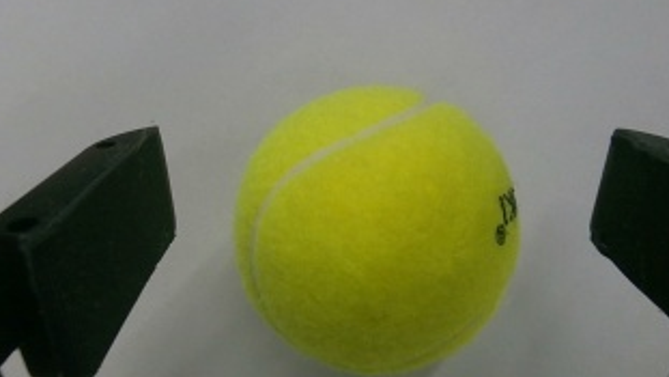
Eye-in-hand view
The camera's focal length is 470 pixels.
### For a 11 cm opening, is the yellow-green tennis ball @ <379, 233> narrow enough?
Yes.

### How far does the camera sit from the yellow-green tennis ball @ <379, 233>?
Approx. 8.1 cm.

